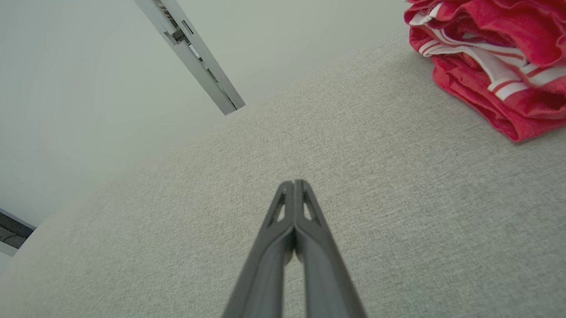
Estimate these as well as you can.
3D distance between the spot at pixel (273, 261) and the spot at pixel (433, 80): 26.2cm.
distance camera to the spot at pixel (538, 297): 12.0cm.
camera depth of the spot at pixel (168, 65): 69.6cm.
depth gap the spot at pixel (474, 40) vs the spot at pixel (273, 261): 14.0cm.
